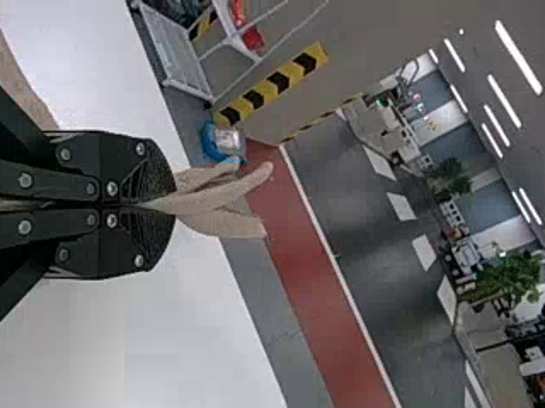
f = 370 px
(1) Camera-to-point at (348,286) range? Measure in feet. A rough figure will do. Just the number.
Solution: 10
(2) What is the depth value of the point at (268,89)? Measure in feet. A rough figure will do. Just the number.
Solution: 7
(3) Are the camera and the point at (499,277) separated by more than 20 feet?
Solution: Yep
(4) From where this photo was taken, how far away is the point at (304,92)? Measure in feet. A rough figure will do. Just the number.
Solution: 8
(5) What's the camera's distance to the point at (389,303)? Measure in feet. A rough figure will do. Just the number.
Solution: 12
